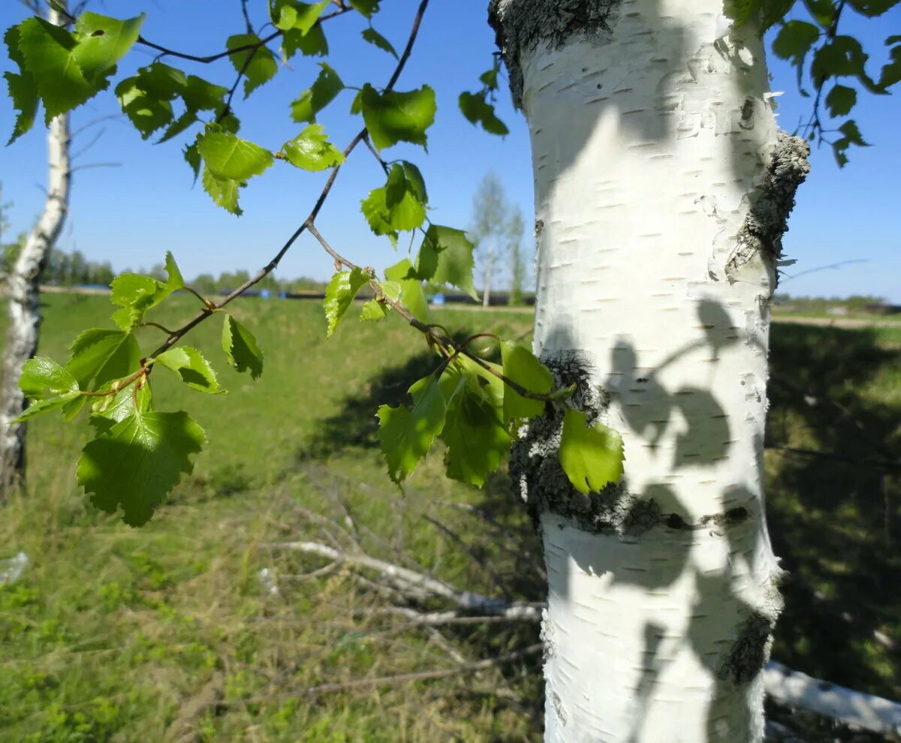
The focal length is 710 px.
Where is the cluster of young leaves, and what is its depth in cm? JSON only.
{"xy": [126, 399], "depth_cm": 24.4}
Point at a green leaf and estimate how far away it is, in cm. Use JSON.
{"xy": [139, 462], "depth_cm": 23.9}
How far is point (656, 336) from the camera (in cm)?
27.2
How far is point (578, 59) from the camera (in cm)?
28.0
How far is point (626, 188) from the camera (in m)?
0.27
